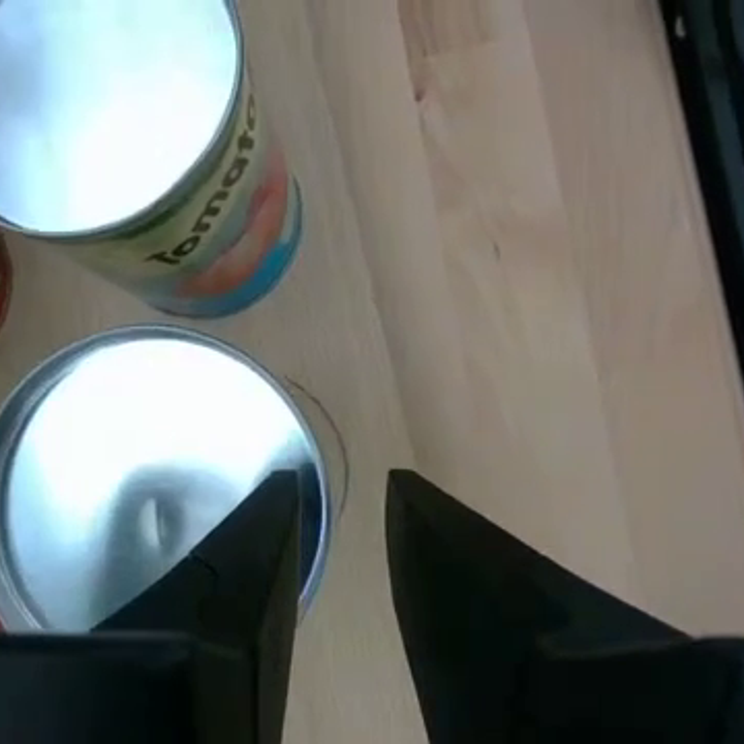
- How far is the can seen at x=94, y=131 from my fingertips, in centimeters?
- ~8.5 centimeters
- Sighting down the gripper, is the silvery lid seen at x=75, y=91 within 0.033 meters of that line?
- No
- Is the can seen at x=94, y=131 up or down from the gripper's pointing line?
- Up
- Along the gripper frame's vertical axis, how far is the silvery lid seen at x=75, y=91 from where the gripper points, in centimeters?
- 6.4 centimeters up
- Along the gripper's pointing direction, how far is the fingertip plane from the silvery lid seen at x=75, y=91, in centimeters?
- ~4.8 centimeters
